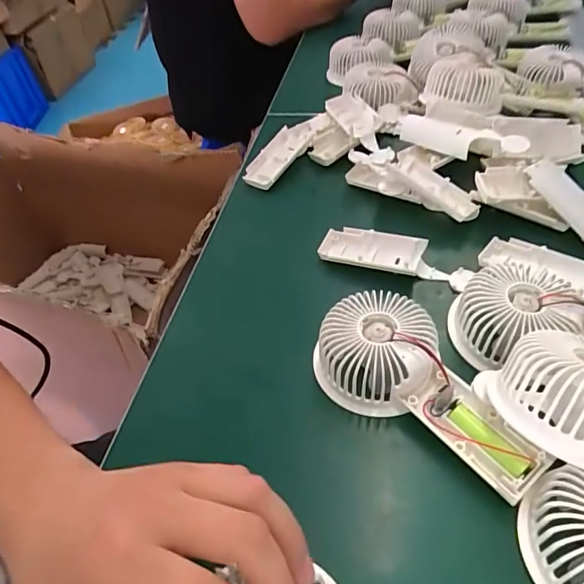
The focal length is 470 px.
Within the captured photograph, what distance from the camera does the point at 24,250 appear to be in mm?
1183

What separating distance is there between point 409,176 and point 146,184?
0.55 m

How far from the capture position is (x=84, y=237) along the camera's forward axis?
1117 millimetres

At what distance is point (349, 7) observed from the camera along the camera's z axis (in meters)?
0.82

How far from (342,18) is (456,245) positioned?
59.6cm

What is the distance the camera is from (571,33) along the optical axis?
2.128 ft

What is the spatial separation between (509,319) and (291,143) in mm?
314

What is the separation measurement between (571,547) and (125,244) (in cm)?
102.4

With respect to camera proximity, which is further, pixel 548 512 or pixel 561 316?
pixel 561 316

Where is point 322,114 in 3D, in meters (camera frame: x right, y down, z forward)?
(0.036, -0.209, 0.553)

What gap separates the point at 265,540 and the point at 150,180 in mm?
730

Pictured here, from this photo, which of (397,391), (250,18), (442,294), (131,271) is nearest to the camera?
(397,391)

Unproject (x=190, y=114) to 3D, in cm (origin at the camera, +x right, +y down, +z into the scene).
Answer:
(-21.8, -38.4, 101.2)

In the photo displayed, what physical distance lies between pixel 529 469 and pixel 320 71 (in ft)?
1.92

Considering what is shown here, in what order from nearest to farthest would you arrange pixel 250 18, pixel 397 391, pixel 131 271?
pixel 397 391, pixel 250 18, pixel 131 271

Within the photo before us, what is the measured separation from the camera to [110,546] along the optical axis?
7.30 inches

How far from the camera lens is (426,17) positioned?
69.6 centimetres

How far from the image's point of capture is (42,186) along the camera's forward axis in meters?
1.02

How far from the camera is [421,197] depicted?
1.437ft

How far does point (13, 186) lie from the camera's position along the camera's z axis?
1068 millimetres

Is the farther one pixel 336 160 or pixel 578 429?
pixel 336 160

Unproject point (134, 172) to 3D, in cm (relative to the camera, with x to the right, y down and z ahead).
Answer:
(-27.8, -21.1, 82.8)

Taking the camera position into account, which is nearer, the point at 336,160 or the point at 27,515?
the point at 27,515
